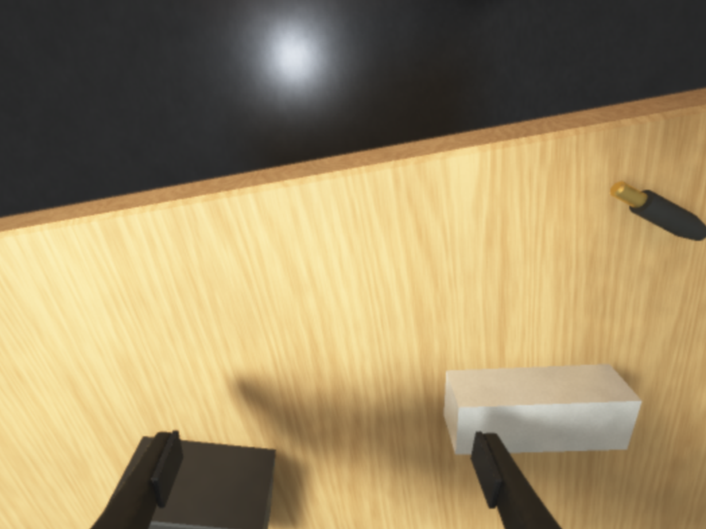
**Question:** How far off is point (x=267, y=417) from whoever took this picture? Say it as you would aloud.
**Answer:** Twenty centimetres

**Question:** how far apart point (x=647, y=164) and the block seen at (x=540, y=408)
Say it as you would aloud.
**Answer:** Nine centimetres

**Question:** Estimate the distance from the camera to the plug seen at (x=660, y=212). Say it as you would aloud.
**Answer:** Fifteen centimetres

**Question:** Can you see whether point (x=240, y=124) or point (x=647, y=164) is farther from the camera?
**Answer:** Point (x=240, y=124)

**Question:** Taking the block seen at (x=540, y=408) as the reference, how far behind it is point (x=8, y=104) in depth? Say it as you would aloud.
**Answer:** Seventy-six centimetres

